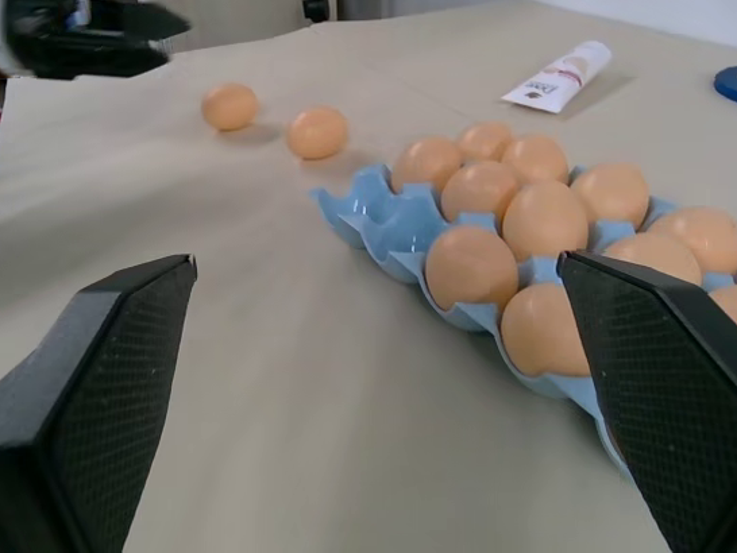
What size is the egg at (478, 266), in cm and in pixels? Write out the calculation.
Physical size ≈ 4.4 cm
Edges: (424, 268), (516, 266)
Size in the image = √((516 − 424)² + (268 − 266)²) = 92 px
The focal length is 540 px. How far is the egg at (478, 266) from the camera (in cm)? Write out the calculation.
Depth = focal length × physical size ÷ size in the image = 540 × 4.4 ÷ 92 = 25.8 cm
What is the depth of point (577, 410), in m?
0.224
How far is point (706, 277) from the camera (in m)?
0.255
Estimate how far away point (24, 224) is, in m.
0.382
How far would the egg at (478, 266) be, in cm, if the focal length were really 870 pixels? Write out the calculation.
Depth = focal length × physical size ÷ size in the image = 870 × 4.4 ÷ 92 = 41.6 cm
